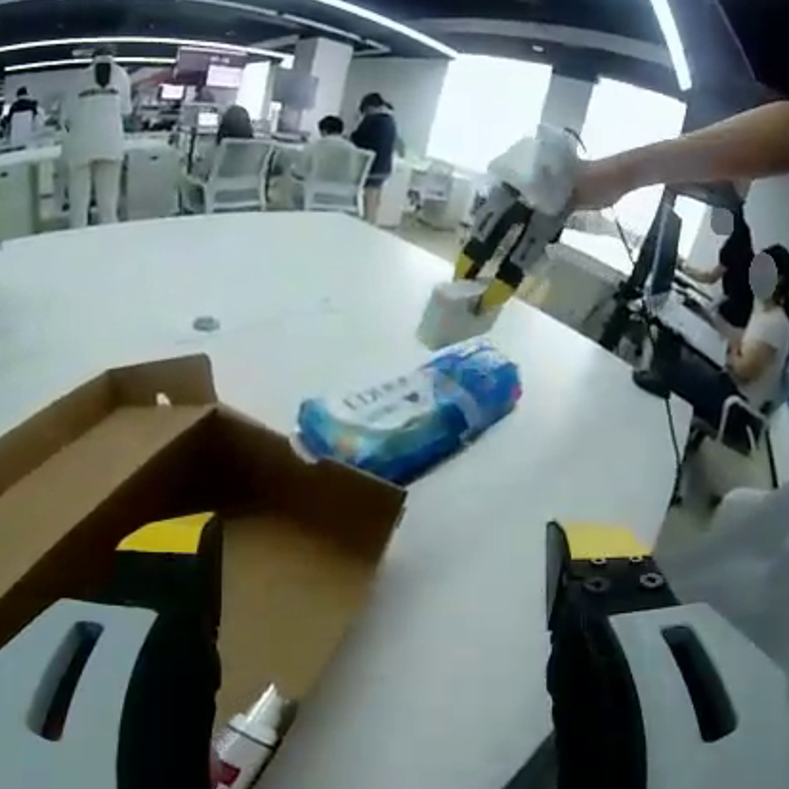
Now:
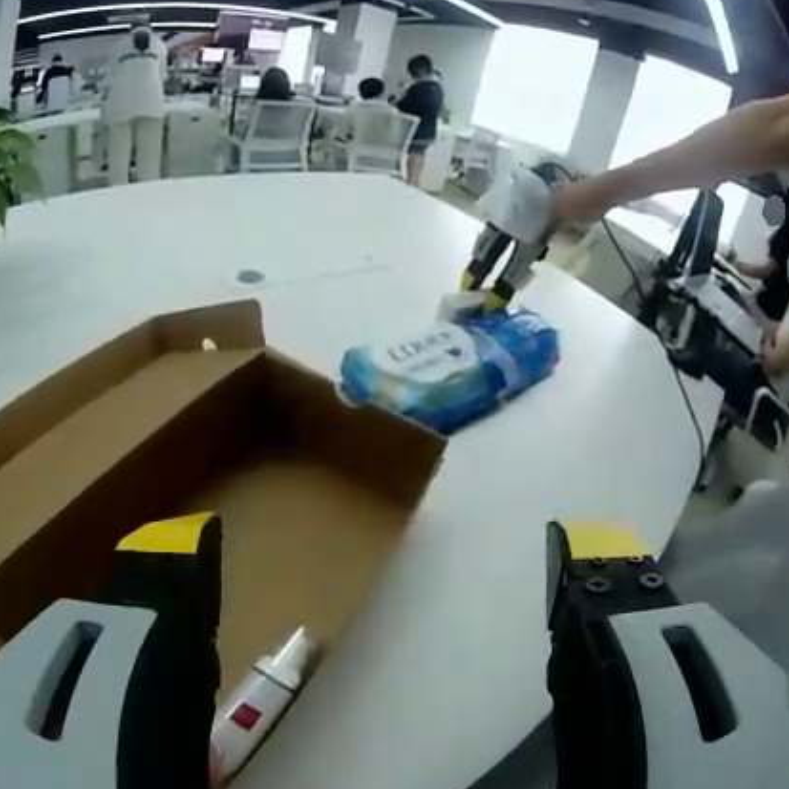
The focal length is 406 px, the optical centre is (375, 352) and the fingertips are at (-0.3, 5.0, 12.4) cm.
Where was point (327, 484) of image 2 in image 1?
[289, 540]
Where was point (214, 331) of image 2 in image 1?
[168, 386]
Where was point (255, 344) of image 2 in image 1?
[207, 400]
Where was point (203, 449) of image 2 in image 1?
[162, 509]
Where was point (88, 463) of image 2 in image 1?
[49, 524]
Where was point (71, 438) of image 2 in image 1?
[32, 496]
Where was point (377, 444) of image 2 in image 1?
[335, 500]
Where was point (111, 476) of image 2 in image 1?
[72, 537]
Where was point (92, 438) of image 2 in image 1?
[52, 497]
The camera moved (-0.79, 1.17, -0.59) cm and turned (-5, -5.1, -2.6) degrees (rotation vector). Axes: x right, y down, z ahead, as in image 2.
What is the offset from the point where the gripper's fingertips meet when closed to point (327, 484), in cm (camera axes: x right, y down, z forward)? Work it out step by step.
In image 1: (289, 540)
Lens distortion: too large to triangulate
Depth by eye ≈ 31.3 cm
Right of the camera ≈ -3.8 cm
Down from the camera ≈ 10.6 cm
From the fingertips = (right, down, depth) − fingertips = (-3.8, 10.6, 31.3) − (-0.3, 5.0, 12.4) = (-3.5, 5.6, 18.9) cm
Between the fingers? no
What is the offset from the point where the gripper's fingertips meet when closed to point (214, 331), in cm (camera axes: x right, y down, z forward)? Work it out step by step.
In image 1: (168, 386)
Lens distortion: too large to triangulate
Depth by eye ≈ 32.9 cm
Right of the camera ≈ -13.8 cm
Down from the camera ≈ -1.8 cm
From the fingertips = (right, down, depth) − fingertips = (-13.8, -1.8, 32.9) − (-0.3, 5.0, 12.4) = (-13.5, -6.8, 20.5) cm
Between the fingers? no
